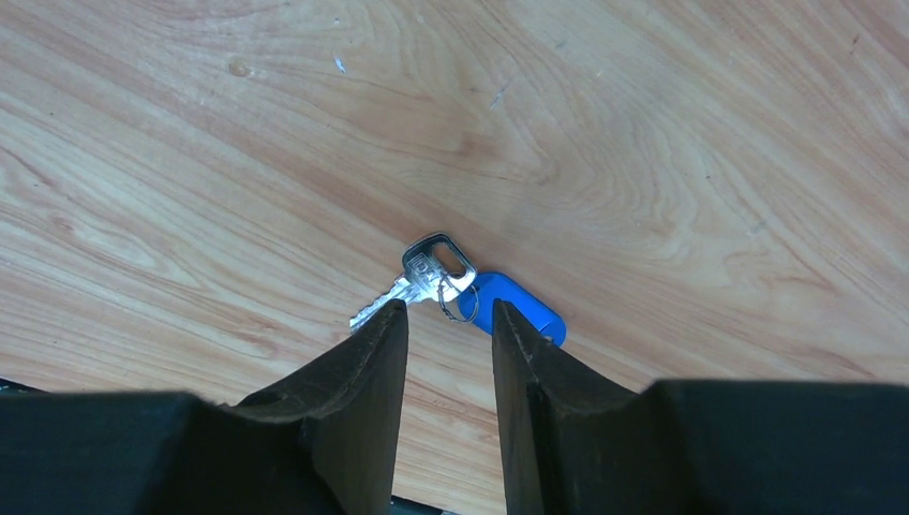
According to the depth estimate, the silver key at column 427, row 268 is 15.9 centimetres from the camera.
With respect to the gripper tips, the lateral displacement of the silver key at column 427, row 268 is 0.2 centimetres left.
